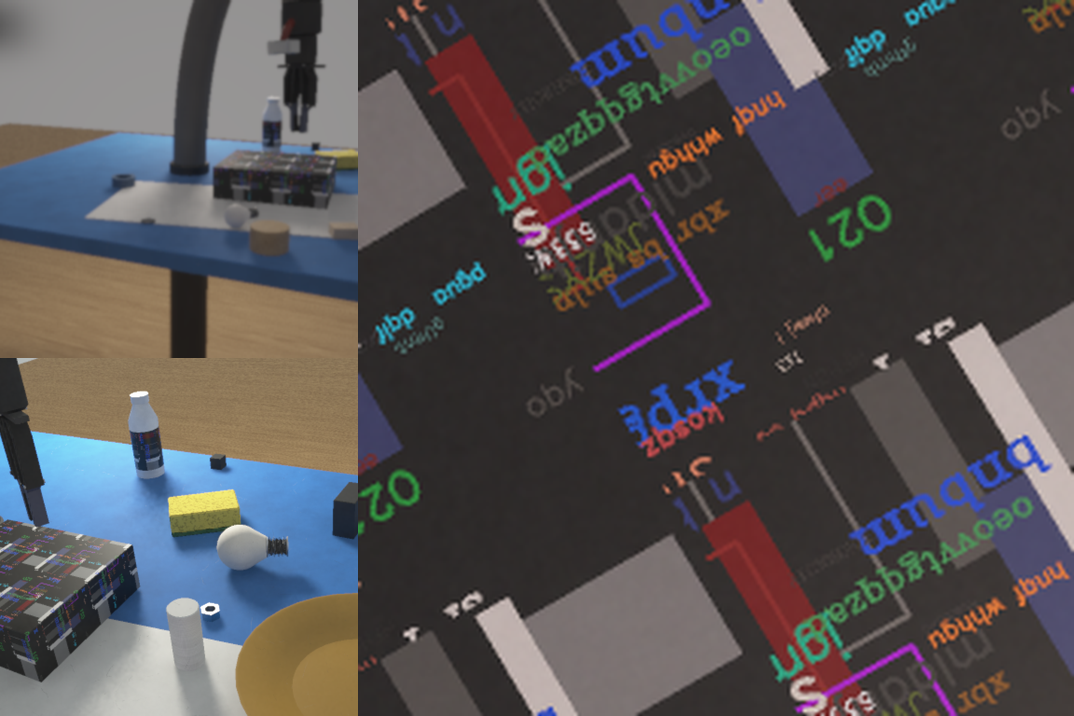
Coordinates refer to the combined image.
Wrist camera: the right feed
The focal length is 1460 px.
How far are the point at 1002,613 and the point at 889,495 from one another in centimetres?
2.1

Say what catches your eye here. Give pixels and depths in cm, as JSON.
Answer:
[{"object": "box", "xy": [688, 382], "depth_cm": 19.9}]

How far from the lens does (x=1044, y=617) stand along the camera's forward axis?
209 millimetres

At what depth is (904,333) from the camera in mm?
204

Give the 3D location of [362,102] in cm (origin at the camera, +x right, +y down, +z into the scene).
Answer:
(-4.7, -3.4, 19.0)

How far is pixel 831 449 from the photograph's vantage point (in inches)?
7.99

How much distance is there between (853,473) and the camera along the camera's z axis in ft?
0.668

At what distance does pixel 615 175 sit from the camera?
0.643ft

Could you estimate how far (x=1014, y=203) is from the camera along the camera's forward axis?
0.673ft

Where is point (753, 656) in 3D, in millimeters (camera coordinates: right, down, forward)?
(4, 40, 203)

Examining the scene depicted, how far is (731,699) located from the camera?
20.3cm

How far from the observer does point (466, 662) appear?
19.6 cm
